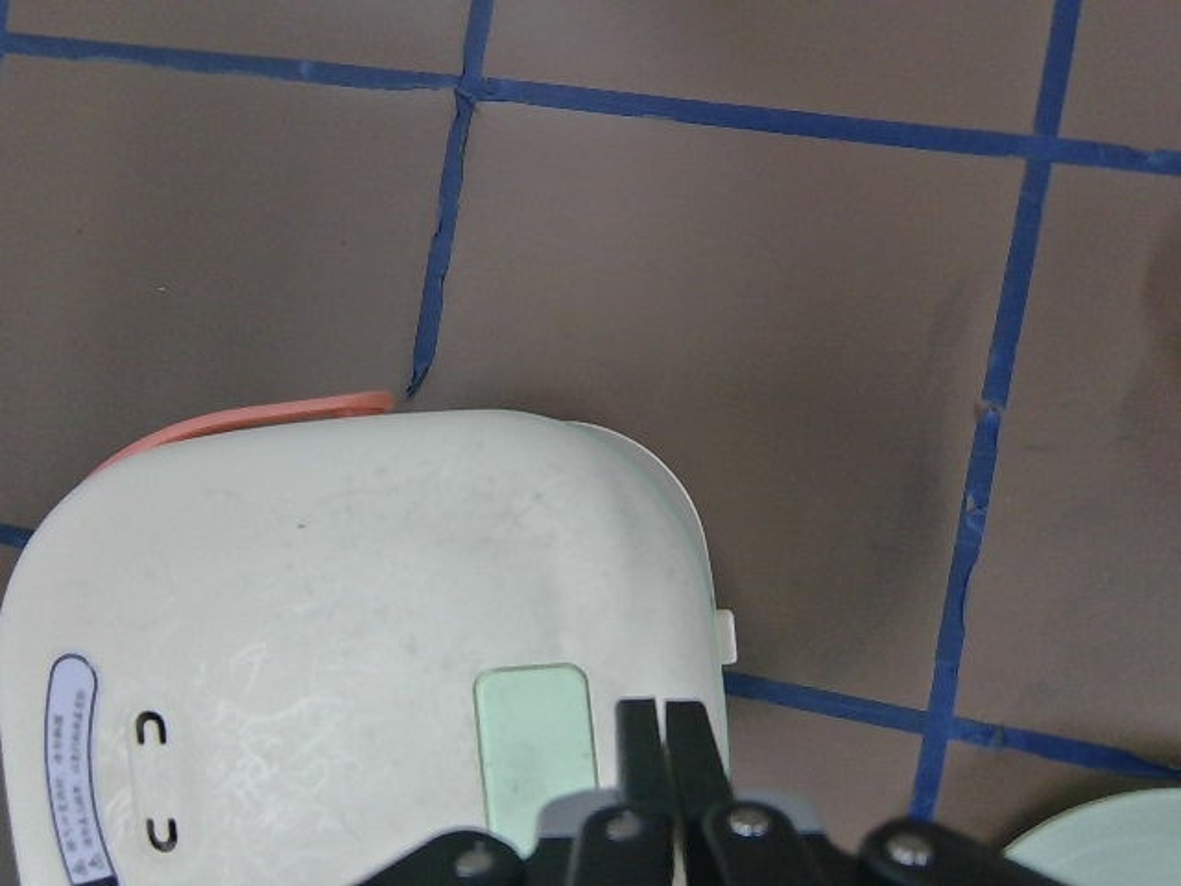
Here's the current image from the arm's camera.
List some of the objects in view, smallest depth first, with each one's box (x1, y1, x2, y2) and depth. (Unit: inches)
white plastic lunch box: [0, 412, 734, 886], 7.7 in
pale green plate: [1006, 788, 1181, 886], 13.0 in

